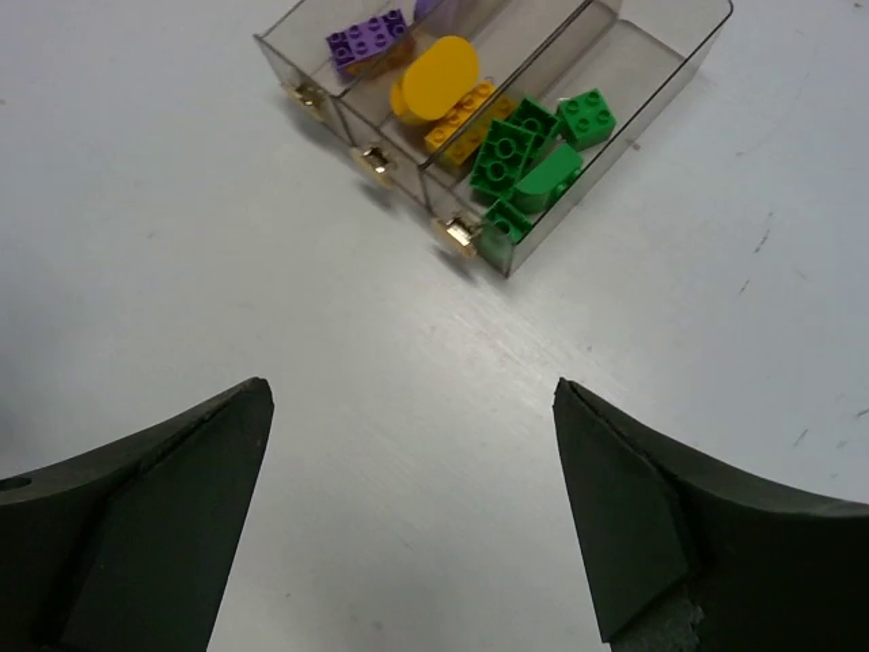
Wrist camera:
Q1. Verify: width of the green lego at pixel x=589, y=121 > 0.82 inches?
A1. Yes

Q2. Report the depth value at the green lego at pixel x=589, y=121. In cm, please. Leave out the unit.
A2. 37.1

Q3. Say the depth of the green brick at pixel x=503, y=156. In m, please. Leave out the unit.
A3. 0.365

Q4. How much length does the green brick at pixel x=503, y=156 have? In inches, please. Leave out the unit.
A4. 2.0

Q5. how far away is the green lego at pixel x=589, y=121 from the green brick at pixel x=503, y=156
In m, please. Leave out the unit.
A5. 0.068

